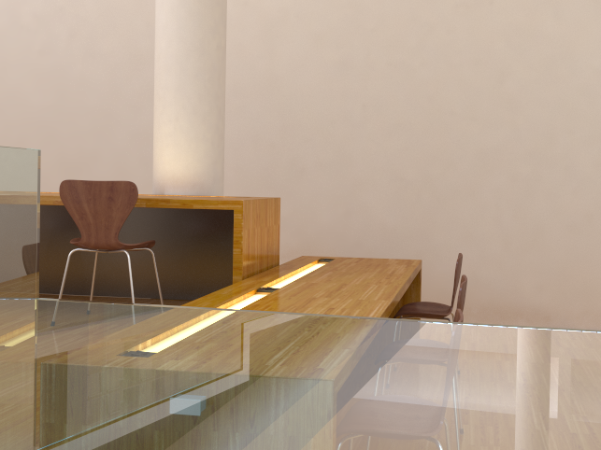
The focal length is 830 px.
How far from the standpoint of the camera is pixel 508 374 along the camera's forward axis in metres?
1.80

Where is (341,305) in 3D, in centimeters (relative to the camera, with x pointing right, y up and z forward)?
(16, -31, 319)

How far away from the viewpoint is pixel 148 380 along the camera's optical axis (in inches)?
80.8

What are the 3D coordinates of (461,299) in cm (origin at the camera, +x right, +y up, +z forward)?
(62, -29, 319)

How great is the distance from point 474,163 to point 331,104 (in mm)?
1203

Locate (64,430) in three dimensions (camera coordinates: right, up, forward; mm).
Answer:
(-588, -513, 2125)

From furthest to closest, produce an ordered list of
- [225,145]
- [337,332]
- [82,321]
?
1. [225,145]
2. [82,321]
3. [337,332]

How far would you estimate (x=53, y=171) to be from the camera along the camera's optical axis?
6.97m

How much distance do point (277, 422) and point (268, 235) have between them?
2.59 meters

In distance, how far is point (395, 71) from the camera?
634 centimetres

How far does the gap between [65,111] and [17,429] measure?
5220 mm

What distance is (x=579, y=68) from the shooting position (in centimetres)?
605

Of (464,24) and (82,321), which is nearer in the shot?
(82,321)

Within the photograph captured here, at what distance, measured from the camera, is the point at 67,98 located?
272 inches

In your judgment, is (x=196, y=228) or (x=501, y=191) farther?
(x=501, y=191)

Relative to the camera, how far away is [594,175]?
6.06 meters

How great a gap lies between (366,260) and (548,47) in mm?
2358

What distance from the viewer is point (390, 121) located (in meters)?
6.37

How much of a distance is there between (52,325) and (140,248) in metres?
2.10

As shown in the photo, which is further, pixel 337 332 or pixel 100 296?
pixel 100 296

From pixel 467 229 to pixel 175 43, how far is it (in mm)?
2691

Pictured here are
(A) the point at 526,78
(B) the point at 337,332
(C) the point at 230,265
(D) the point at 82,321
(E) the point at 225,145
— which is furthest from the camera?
(E) the point at 225,145

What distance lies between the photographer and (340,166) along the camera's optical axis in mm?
6464
